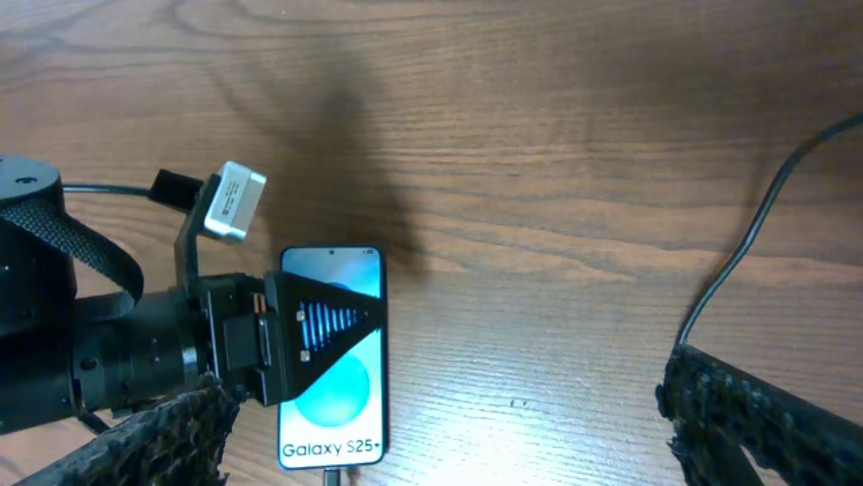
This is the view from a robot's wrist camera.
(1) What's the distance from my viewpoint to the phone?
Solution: Depth: 29.9 centimetres.
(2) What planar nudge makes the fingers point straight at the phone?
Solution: 5.5 centimetres left and 16.4 centimetres down.
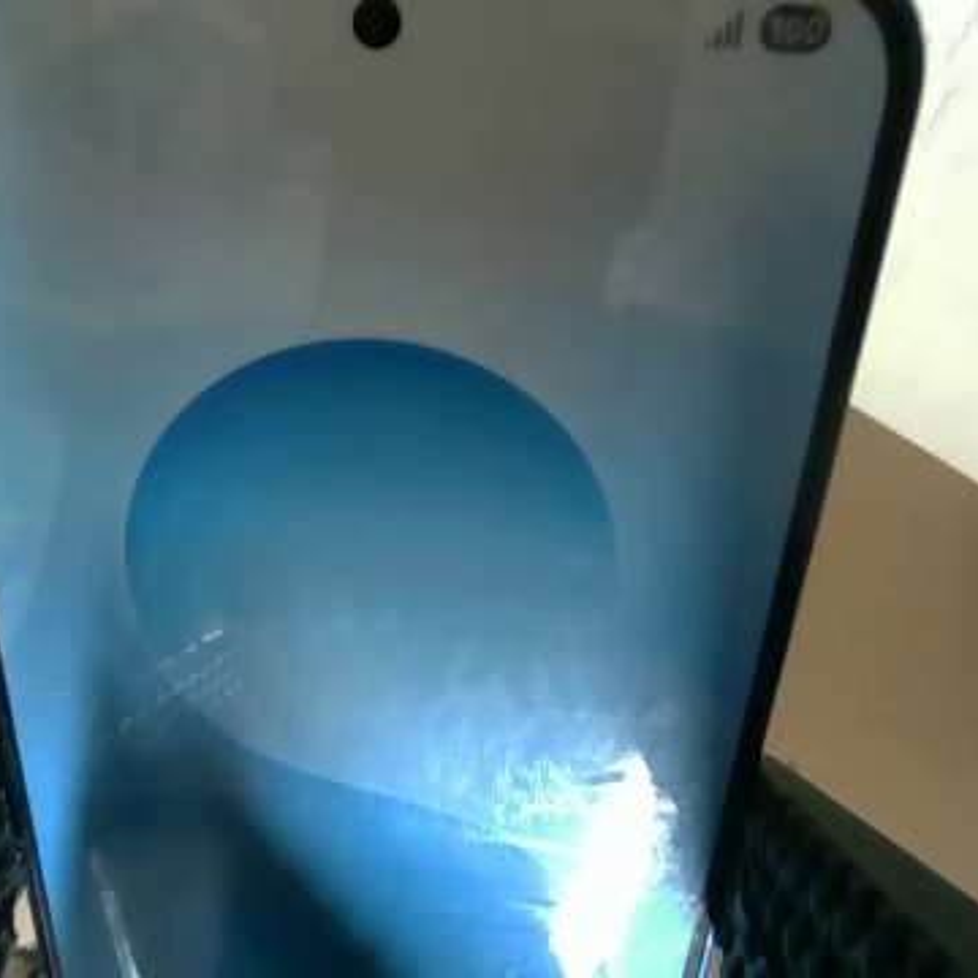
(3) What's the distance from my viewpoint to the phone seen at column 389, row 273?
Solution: Depth: 7.2 centimetres.
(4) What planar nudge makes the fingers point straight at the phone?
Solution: 0.2 centimetres right and 5.6 centimetres up.
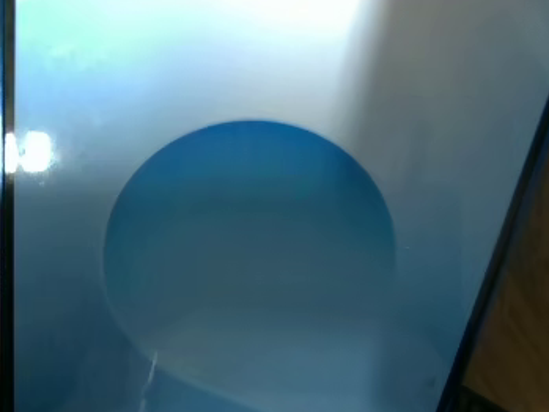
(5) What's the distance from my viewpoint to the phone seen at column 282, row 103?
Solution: Depth: 7.6 centimetres.
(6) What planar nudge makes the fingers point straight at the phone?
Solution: 1.1 centimetres right and 5.6 centimetres up.
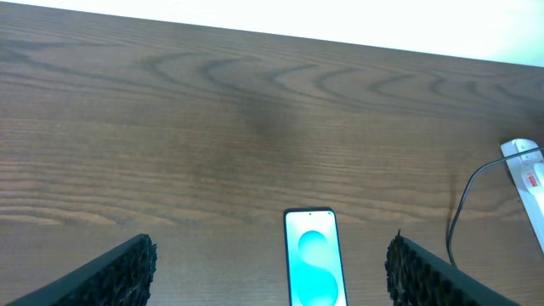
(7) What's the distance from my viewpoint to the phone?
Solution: Depth: 38.1 centimetres.
